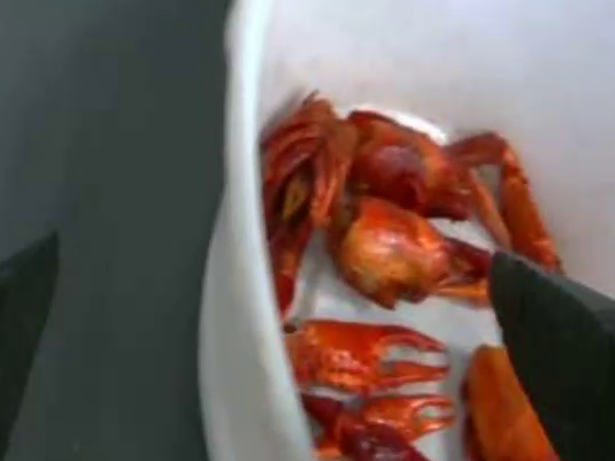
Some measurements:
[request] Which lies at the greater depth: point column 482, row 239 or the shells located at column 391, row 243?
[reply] Point column 482, row 239.
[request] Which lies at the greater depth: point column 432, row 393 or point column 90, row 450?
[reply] Point column 432, row 393.
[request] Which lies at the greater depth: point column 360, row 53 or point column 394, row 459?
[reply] Point column 360, row 53.
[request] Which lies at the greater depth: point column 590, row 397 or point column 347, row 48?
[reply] Point column 347, row 48.
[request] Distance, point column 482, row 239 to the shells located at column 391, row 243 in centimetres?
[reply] 5.7 cm.
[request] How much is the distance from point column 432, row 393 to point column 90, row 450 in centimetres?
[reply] 12.1 cm.
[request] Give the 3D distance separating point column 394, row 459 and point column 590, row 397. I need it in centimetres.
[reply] 10.1 cm.
